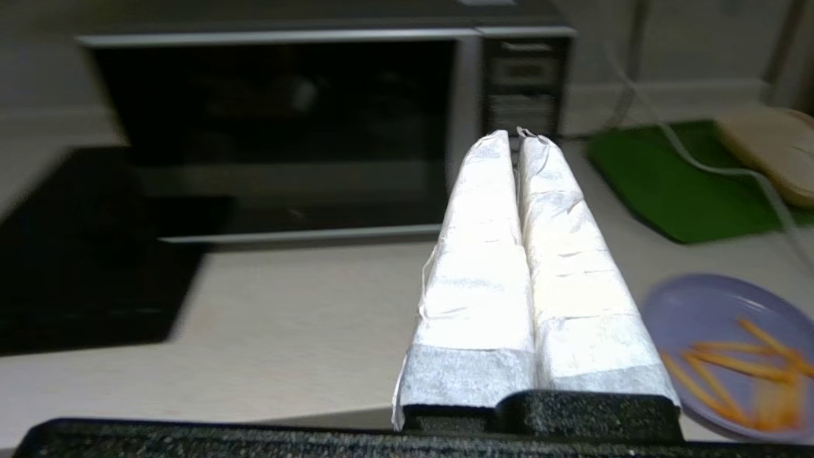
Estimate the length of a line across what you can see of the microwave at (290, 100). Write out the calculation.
Actual span ~ 46.4 cm
Endpoints: (111, 106), (563, 92)
Apparent span = sqrt((563 - 111)**2 + (106 - 92)**2) = 452 px
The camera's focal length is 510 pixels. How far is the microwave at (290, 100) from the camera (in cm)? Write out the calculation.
Depth = focal length * actual span / apparent span = 510 * 46.4 / 452 = 52.4 cm
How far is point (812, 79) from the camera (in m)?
1.03
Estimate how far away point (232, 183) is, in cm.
57.9
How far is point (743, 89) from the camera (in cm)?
100.8
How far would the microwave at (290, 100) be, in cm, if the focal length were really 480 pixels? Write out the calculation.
Depth = focal length * actual span / apparent span = 480 * 46.4 / 452 = 49.3 cm
